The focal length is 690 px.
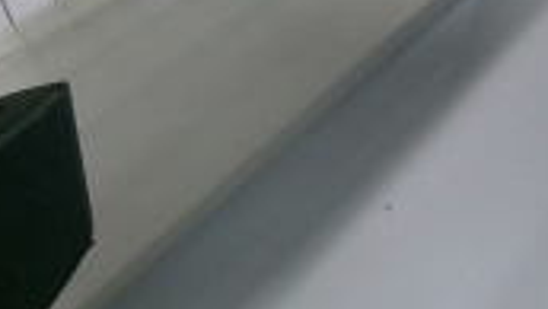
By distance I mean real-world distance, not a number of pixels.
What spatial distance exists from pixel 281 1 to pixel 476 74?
10.7 centimetres

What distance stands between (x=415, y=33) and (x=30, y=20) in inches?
7.72

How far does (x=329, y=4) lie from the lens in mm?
356

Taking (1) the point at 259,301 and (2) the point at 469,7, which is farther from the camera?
(2) the point at 469,7

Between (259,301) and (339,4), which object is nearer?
(259,301)

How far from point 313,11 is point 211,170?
112 millimetres

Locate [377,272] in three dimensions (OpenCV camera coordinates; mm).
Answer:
(41, 46, 270)

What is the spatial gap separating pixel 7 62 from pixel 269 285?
0.555ft

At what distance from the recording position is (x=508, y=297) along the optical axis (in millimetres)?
259

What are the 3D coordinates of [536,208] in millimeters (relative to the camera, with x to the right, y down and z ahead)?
(112, 23, 285)

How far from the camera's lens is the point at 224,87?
0.32m

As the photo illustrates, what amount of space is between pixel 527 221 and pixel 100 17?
0.23 m

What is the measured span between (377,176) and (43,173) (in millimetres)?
227

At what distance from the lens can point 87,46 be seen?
343 mm

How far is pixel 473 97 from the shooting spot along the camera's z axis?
1.082ft

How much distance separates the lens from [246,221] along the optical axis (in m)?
0.29

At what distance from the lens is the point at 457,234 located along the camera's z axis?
278mm

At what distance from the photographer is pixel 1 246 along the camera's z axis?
0.08 m

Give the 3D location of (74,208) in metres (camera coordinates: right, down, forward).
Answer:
(-0.025, 0.007, 0.093)

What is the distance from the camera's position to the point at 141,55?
336mm
